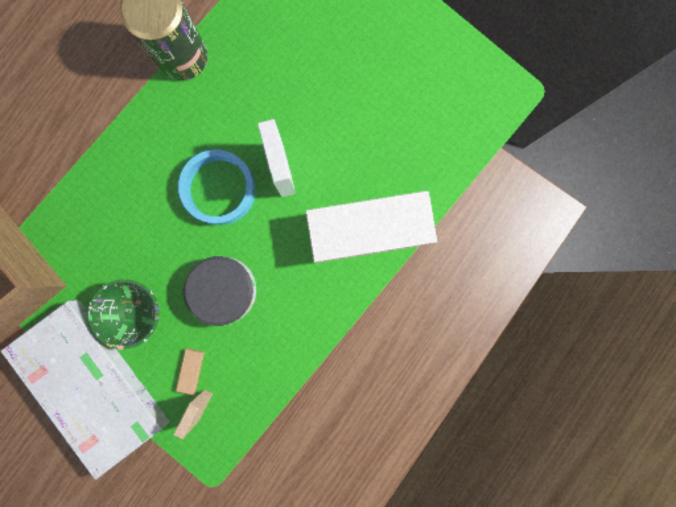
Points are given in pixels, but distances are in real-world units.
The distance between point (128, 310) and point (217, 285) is 12.6 cm.
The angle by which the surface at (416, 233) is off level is 0 degrees.
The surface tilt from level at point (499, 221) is 0 degrees.
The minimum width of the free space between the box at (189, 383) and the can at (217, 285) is 3.9 cm.
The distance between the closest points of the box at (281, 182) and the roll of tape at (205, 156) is 2.9 cm.
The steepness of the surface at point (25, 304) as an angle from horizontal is 90 degrees.
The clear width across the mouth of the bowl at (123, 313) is 7.5 cm.
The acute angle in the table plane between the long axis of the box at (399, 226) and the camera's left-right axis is 9 degrees.
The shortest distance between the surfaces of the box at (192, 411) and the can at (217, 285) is 8.5 cm.
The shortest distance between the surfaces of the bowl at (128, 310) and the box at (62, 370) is 0.9 cm.
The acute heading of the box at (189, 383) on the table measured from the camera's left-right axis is 78 degrees.
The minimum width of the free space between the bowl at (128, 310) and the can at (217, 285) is 3.0 cm.
